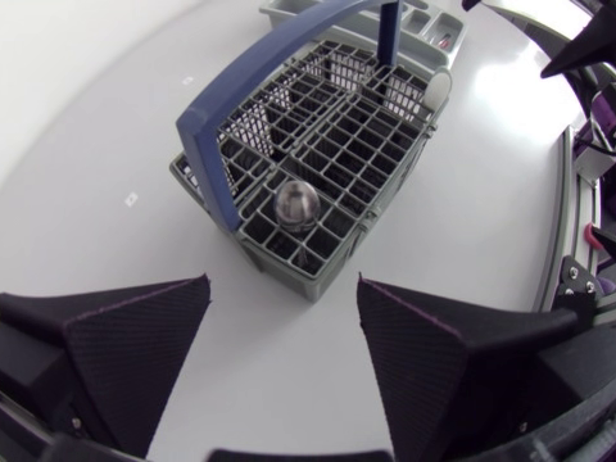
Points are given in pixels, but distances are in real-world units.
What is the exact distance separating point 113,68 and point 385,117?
23.97 inches

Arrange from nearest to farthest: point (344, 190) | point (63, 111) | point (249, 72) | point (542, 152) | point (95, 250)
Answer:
1. point (249, 72)
2. point (344, 190)
3. point (95, 250)
4. point (542, 152)
5. point (63, 111)

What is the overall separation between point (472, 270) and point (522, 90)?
0.418 meters

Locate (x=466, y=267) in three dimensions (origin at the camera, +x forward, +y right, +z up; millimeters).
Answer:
(294, 179, -44)

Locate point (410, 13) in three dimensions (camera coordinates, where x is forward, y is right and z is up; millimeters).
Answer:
(432, 208, 425)

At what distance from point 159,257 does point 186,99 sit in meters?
0.260

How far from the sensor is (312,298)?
0.269 metres

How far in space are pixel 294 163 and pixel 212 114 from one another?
0.344 feet

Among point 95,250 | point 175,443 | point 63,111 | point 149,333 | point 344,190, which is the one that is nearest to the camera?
point 149,333

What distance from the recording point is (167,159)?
35.7 cm

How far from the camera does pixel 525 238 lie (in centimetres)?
30.4

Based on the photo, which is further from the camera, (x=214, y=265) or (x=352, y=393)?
(x=214, y=265)

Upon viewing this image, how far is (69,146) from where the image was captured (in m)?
0.381

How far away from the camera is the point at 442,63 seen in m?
0.399

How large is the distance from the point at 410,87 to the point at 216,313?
0.968 feet

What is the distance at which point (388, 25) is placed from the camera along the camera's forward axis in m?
0.201

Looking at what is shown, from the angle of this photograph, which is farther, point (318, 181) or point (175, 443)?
point (175, 443)

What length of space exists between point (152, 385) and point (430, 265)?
0.292 m

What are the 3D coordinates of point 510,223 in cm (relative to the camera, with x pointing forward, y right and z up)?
(31.2, 26.2, 0.4)

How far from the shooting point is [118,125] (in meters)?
0.390

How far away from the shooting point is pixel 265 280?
296 millimetres

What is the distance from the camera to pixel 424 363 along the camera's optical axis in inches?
2.17

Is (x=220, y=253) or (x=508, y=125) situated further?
(x=508, y=125)
